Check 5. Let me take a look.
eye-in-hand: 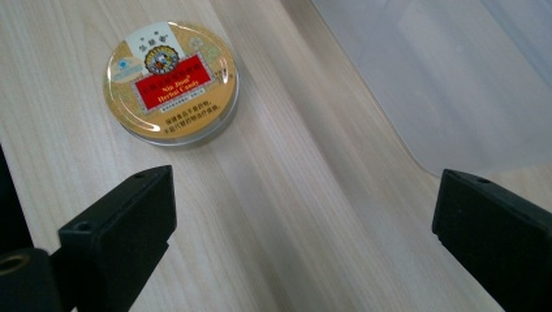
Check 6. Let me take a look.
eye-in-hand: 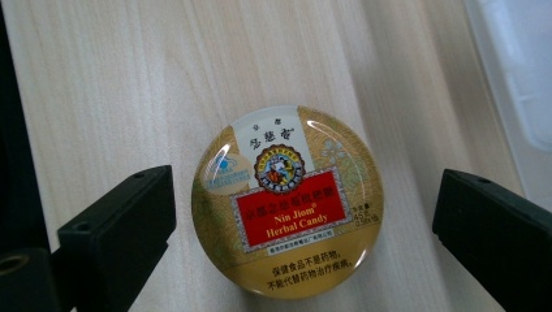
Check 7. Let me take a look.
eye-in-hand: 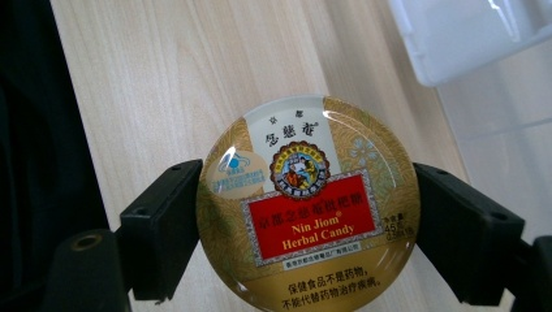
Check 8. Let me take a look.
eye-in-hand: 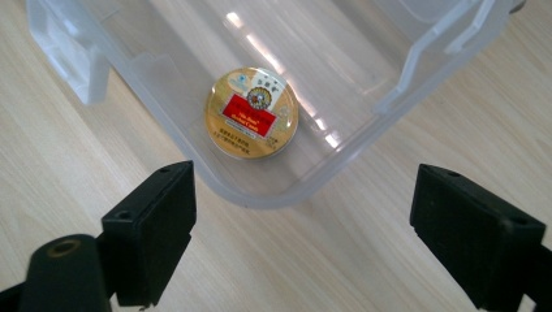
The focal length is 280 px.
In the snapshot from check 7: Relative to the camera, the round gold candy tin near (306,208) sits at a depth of 7.6 centimetres.
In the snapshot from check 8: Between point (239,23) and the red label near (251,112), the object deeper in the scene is point (239,23).
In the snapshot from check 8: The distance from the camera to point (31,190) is 21.7 centimetres.
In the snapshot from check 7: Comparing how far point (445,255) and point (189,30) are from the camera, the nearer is point (445,255).
